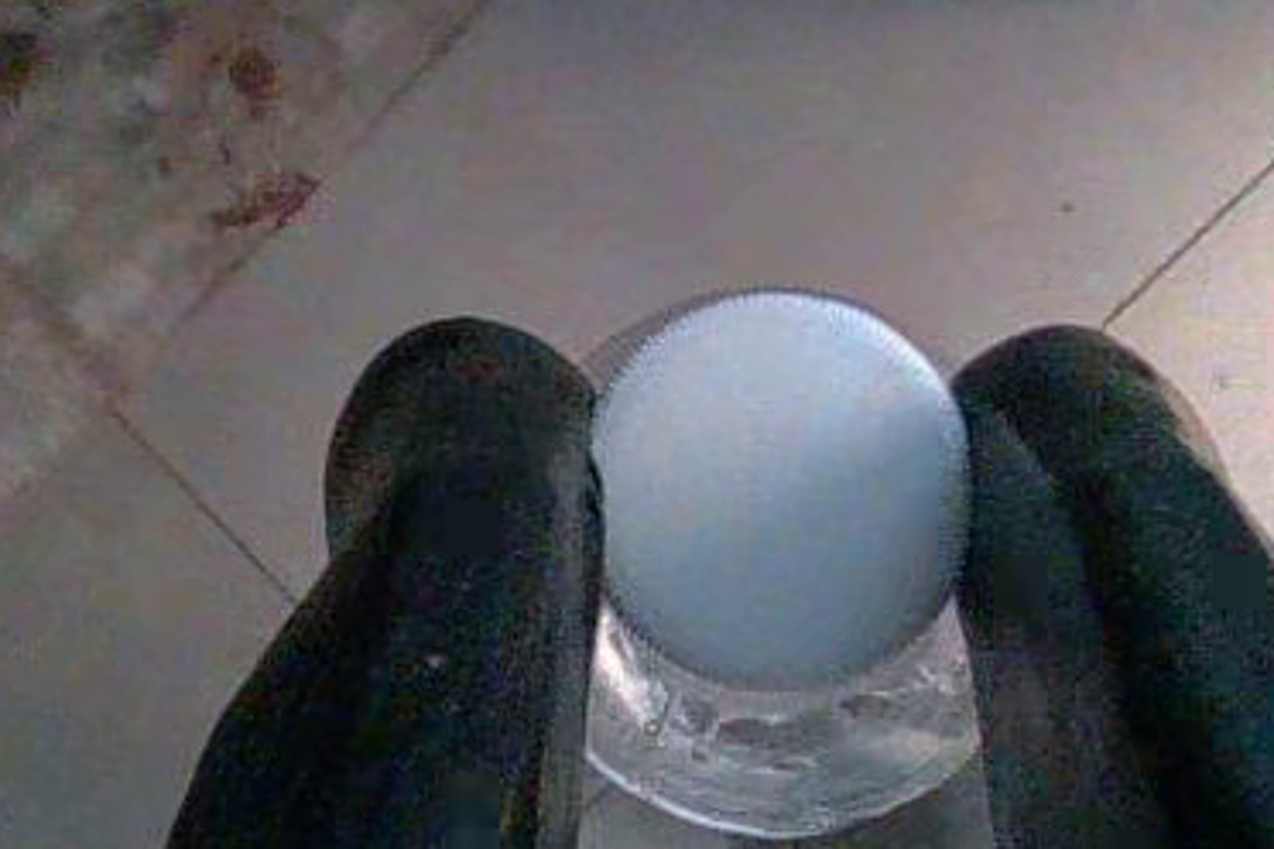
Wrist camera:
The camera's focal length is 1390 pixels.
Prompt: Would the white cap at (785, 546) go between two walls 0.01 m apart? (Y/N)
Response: N

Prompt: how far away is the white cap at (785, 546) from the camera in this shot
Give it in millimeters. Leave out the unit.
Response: 94

